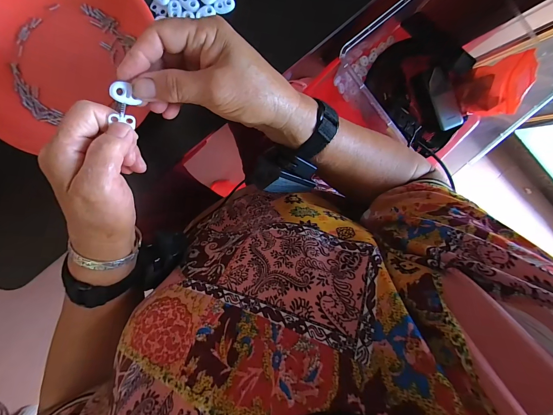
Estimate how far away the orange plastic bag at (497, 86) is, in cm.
54.3
